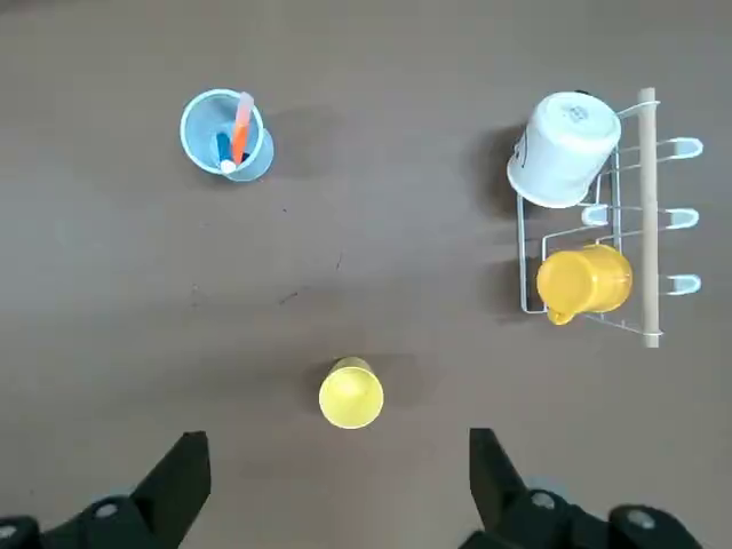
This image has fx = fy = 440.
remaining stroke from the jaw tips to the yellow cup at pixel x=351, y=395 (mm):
389
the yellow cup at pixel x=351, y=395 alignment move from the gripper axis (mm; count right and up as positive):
(-13, -141)
